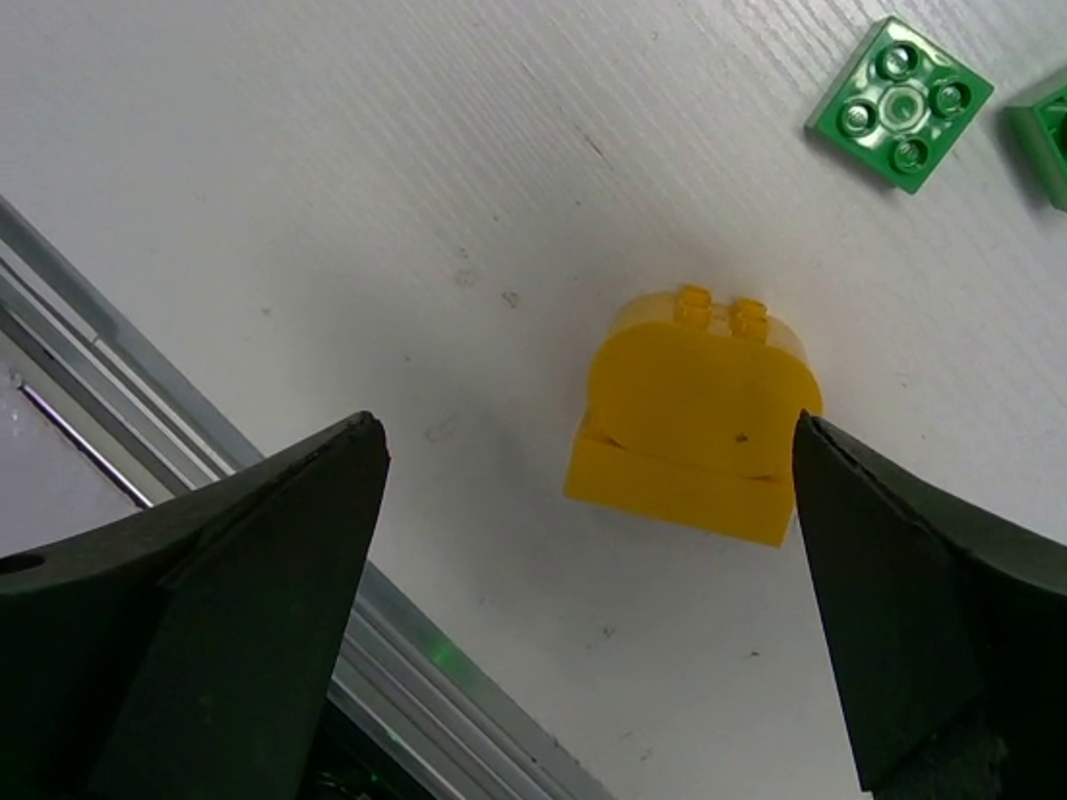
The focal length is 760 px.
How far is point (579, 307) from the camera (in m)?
0.232
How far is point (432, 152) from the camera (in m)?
0.222
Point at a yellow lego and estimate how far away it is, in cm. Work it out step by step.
Pixel: (703, 384)
Opposite edges: (674, 521), (726, 306)
Apparent size = √((726 − 674)² + (521 − 306)²) = 221 px
Actual size ≈ 6.3 cm
Distance = focal length × actual size ÷ apparent size = 760 × 6.3 ÷ 221 = 21.7 cm
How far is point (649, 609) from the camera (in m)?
0.263
